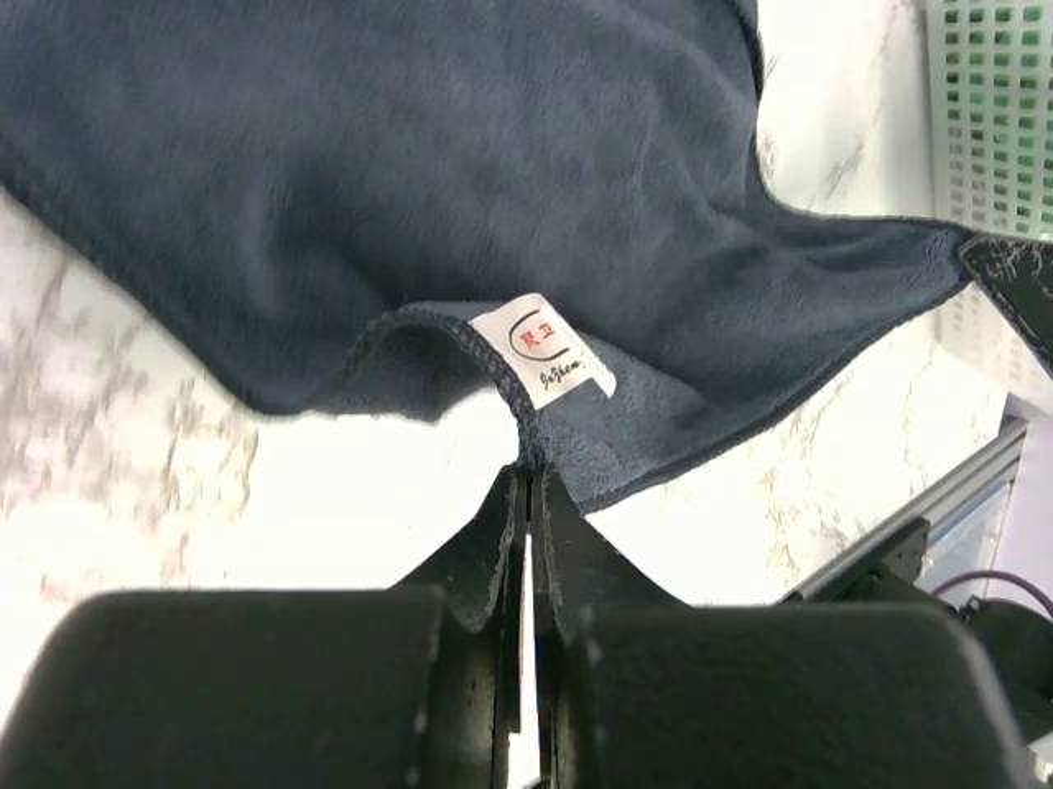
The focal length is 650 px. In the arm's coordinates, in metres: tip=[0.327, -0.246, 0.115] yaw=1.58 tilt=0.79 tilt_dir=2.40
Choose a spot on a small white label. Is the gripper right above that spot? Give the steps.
Small white label: pixel (524, 329)
Spot straight below the gripper: (389, 385)
Error right in the picture ≈ 0.006 m
Error up in the picture ≈ 0.032 m
Picture right, in the arm's axes = (cos(yaw), sin(yaw)) = (cos(1.58), sin(1.58)) = (-0.009, 1.000)
Picture up, in the arm's axes = (-sin(yaw), cos(yaw)) = (-1.000, -0.009)
Move = error right * picture right + error up * picture up = 0.006 * (-0.009, 1.000) + 0.032 * (-1.000, -0.009) = (-0.032, 0.006) m
Target = tip + move = (0.327, -0.246) + (-0.032, 0.006) = (0.295, -0.240) m
Distance to move = sqrt((-0.032)^2 + 0.006^2) = 0.033 m
Lined up (within 0.02 m)? 0.033 >= 0.02, so no
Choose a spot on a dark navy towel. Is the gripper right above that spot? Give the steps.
Dark navy towel: pixel (320, 181)
Spot straight below the gripper: (389, 385)
Error right in the picture ≈ -0.020 m
Error up in the picture ≈ 0.065 m
Picture right, in the arm's axes = (cos(yaw), sin(yaw)) = (cos(1.58), sin(1.58)) = (-0.009, 1.000)
Picture up, in the arm's axes = (-sin(yaw), cos(yaw)) = (-1.000, -0.009)
Move = error right * picture right + error up * picture up = -0.020 * (-0.009, 1.000) + 0.065 * (-1.000, -0.009) = (-0.065, -0.021) m
Target = tip + move = (0.327, -0.246) + (-0.065, -0.021) = (0.262, -0.267) m
Distance to move = sqrt((-0.065)^2 + (-0.021)^2) = 0.068 m
Lined up (within 0.02 m)? 0.068 >= 0.02, so no
